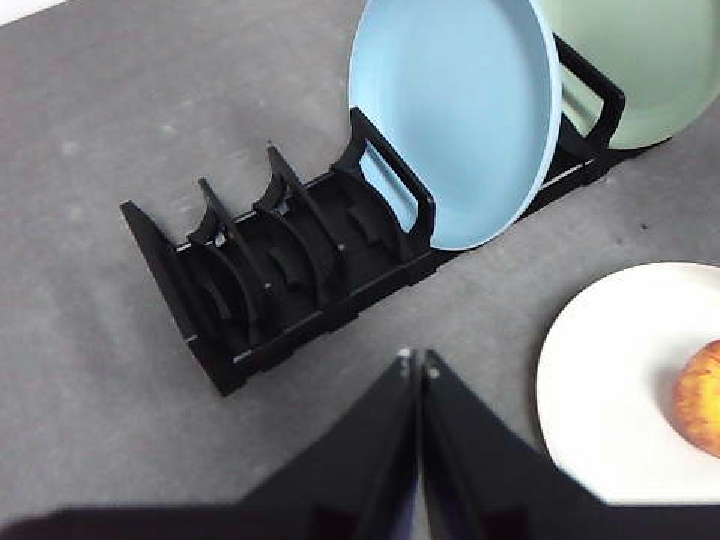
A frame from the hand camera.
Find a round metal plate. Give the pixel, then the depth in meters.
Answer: Not in view
